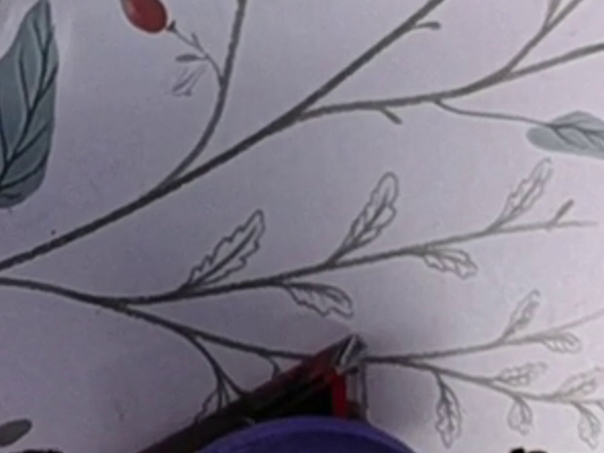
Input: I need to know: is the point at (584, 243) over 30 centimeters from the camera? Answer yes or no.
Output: No
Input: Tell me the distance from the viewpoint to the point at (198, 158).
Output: Approx. 10.6 centimeters
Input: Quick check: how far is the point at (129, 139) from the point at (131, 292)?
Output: Approx. 2.5 centimeters
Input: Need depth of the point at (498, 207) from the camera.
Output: Approx. 11.1 centimeters
